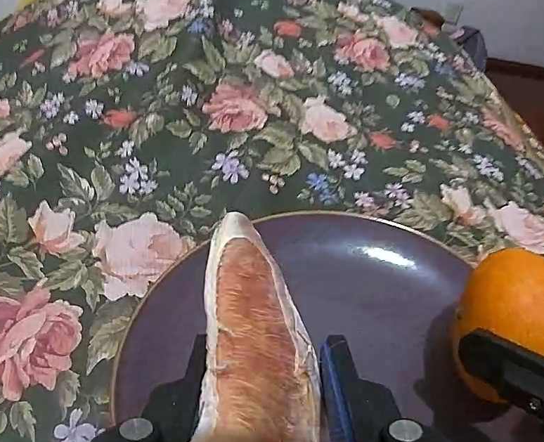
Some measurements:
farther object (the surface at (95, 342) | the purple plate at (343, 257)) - the purple plate at (343, 257)
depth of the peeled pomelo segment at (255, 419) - 0.085m
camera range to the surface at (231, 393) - 0.089m
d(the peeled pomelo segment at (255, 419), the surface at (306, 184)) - 0.210m
